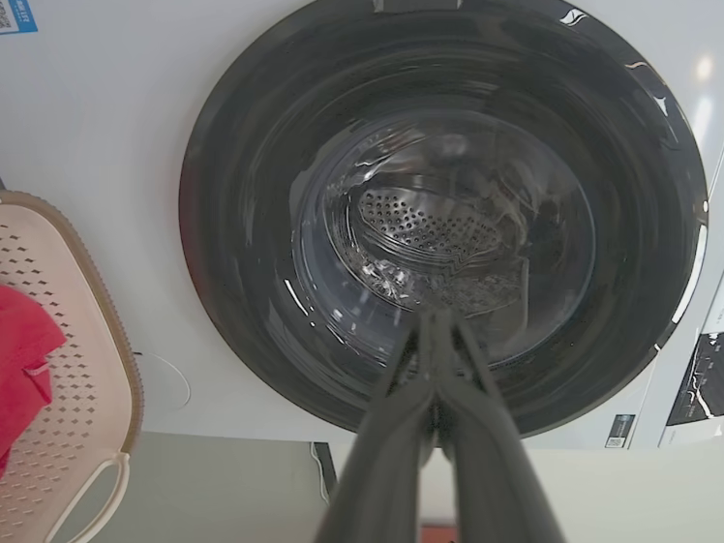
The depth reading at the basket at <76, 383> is 531 mm.
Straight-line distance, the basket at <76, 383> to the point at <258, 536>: 788 mm.
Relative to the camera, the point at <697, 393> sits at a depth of 525 mm.
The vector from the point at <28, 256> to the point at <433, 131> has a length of 376 mm.
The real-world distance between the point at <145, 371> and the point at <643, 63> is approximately 645 mm.
